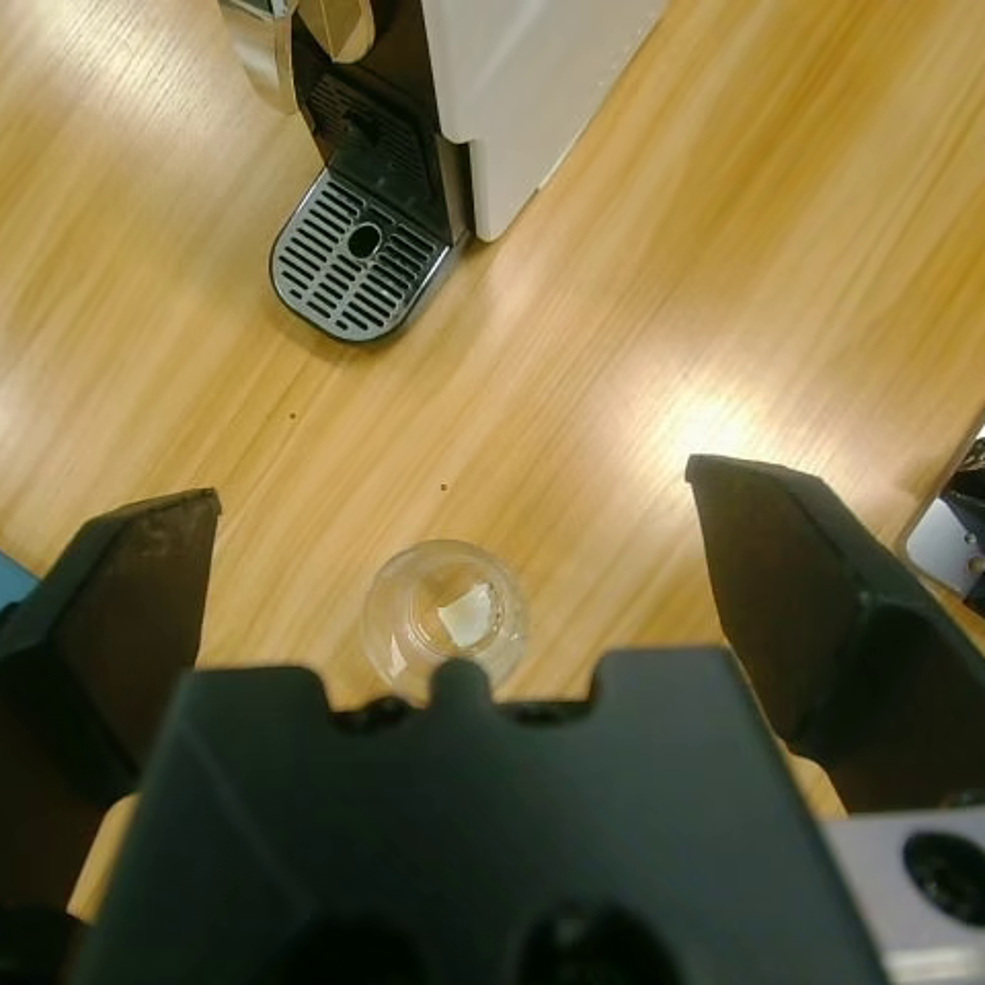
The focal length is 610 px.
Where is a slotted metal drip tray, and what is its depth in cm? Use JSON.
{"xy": [356, 265], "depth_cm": 32.6}
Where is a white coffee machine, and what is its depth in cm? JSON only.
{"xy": [444, 107], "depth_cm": 22.1}
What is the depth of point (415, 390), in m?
0.346
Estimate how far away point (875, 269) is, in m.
0.328
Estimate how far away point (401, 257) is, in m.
0.326
